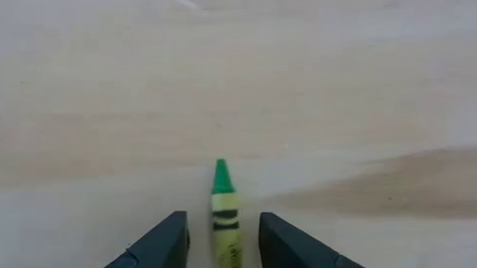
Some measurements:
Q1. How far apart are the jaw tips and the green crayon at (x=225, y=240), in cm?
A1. 1.4 centimetres

